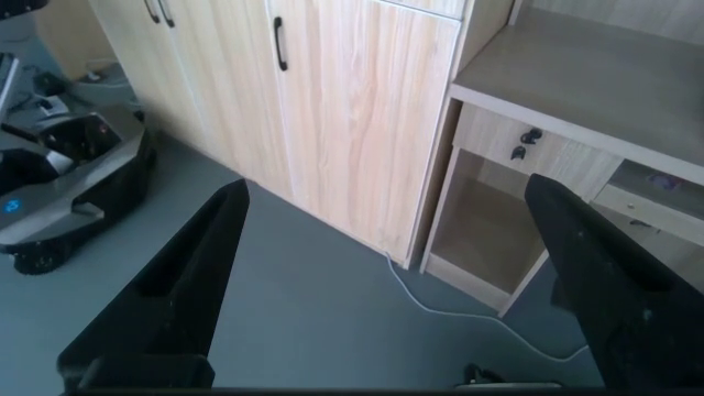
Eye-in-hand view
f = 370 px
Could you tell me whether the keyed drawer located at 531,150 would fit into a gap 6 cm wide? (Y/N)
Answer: N
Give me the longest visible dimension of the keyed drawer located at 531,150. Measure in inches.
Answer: 10.7 in
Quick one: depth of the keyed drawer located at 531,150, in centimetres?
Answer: 66.5 cm
